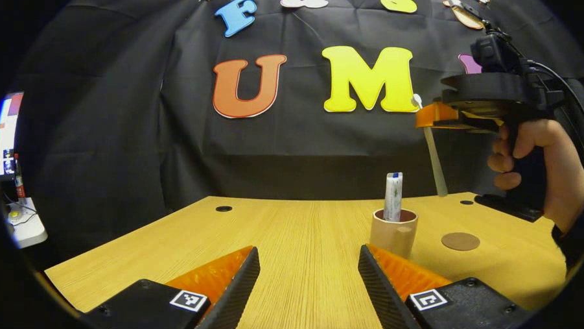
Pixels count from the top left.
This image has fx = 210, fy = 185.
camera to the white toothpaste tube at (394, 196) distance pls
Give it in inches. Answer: 11.6 in.
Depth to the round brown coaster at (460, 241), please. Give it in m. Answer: 0.288 m.
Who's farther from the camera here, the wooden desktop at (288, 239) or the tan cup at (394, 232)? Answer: The wooden desktop.
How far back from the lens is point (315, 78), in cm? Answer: 67.1 cm.
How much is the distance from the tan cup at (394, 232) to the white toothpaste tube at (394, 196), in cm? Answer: 6.7 cm.
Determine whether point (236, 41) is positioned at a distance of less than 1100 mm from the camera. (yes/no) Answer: Yes.
